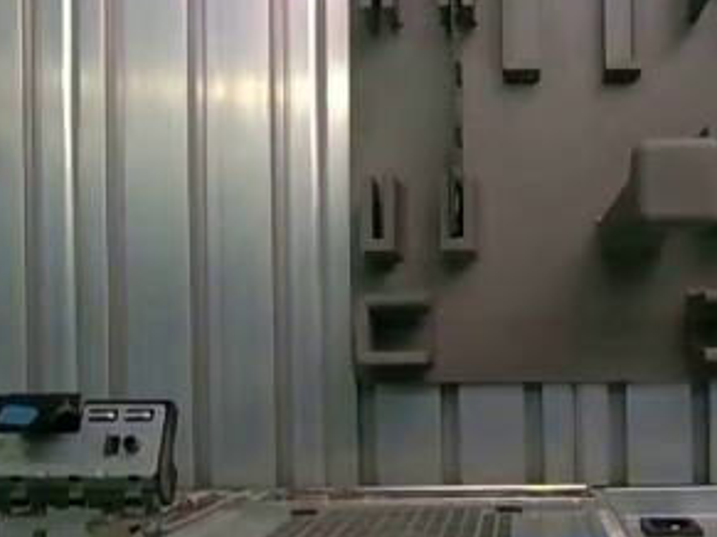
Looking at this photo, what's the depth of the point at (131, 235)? About 49.1 centimeters
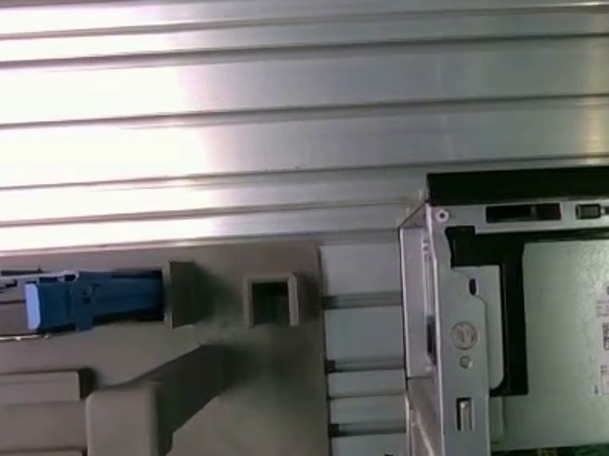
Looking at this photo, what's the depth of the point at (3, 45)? About 41.0 centimeters
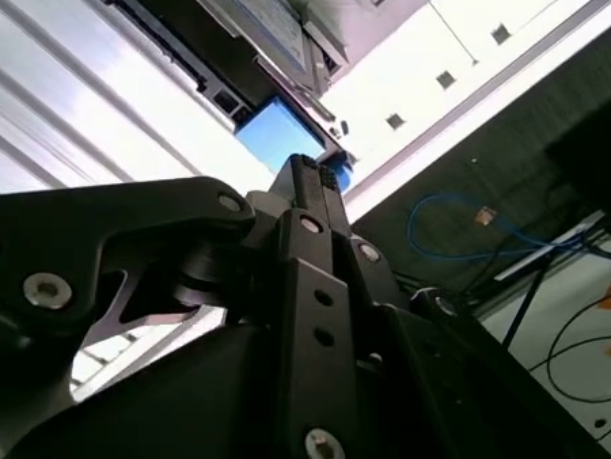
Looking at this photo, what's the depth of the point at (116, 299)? About 10.0 centimeters
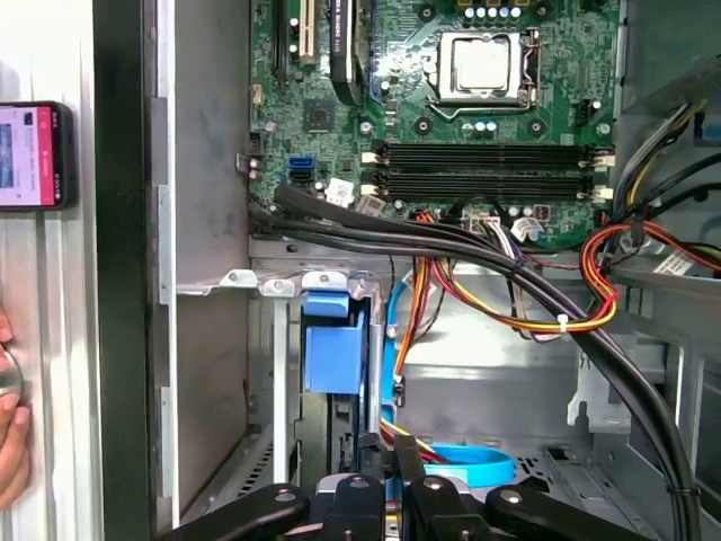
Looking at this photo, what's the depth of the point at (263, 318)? About 33.4 centimeters
